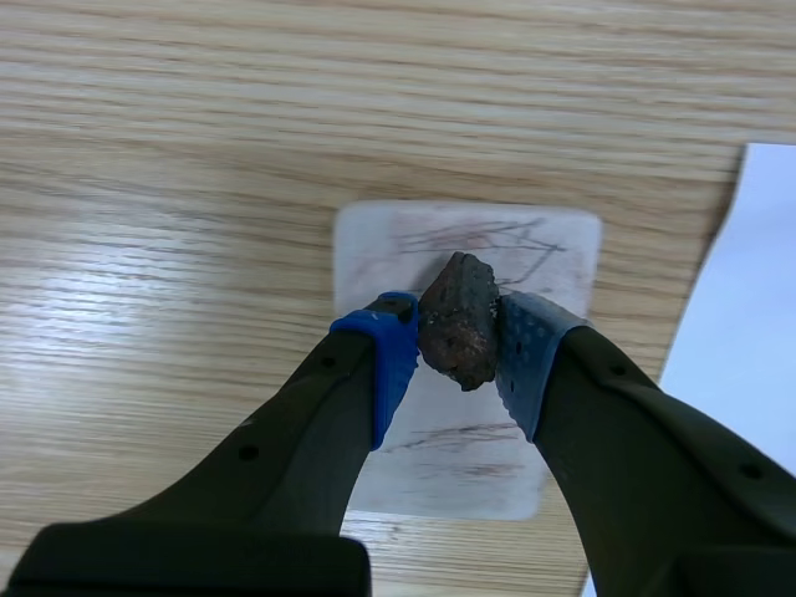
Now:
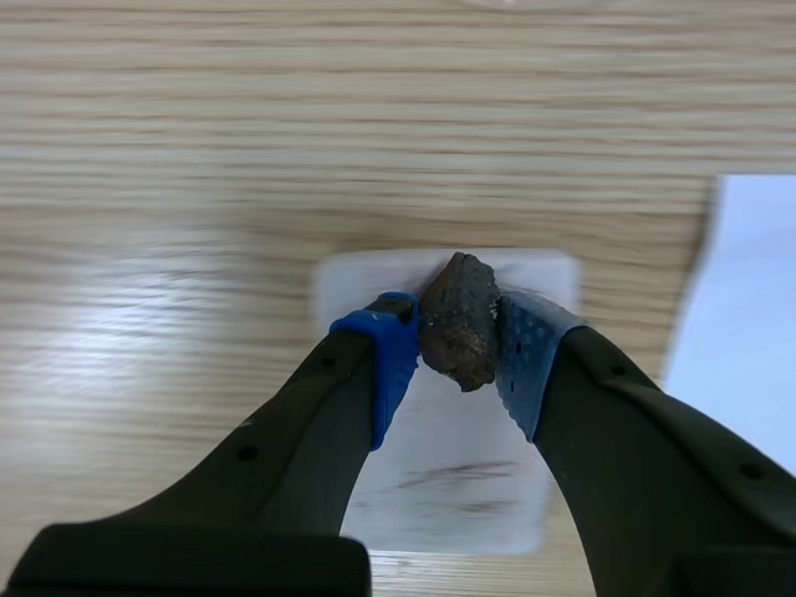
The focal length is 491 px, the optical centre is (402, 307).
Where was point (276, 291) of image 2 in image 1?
[290, 239]
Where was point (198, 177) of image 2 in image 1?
[218, 111]
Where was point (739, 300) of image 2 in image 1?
[753, 273]
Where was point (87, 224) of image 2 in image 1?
[95, 156]
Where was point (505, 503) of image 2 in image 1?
[507, 467]
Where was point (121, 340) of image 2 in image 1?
[122, 283]
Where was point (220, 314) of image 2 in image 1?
[230, 260]
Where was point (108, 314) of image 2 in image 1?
[111, 254]
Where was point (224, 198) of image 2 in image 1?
[243, 136]
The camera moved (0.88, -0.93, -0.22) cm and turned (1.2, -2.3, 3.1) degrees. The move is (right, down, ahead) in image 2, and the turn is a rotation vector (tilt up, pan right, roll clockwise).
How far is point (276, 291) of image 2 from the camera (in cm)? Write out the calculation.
Match in image 1: (290, 239)
Lens distortion: small
With the camera's turn undone = (290, 239) rotated by (-1.2, 2.3, -3.1) degrees = (308, 256)
Shift in y = 256 - 291 = -35 px
Pixels from centre = 256 - 307 = -51 px
Depth = (focal length * move down - pixels from centre * move ahead) / shift = (491 * (-0.93) - (-51) * (-0.22)) / (-35) = (-456.63 - 11.22) / (-35) = -467.85 / (-35) = 13.4 cm
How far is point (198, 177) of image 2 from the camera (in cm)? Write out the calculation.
Match in image 1: (218, 111)
Lens distortion: small
With the camera's turn undone = (218, 111) rotated by (-1.2, 2.3, -3.1) degrees = (232, 135)
Shift in y = 135 - 177 = -42 px
Pixels from centre = 135 - 307 = -172 px
Depth = (focal length * move down - pixels from centre * move ahead) / shift = (491 * (-0.93) - (-172) * (-0.22)) / (-42) = (-456.63 - 37.84) / (-42) = -494.47 / (-42) = 11.8 cm
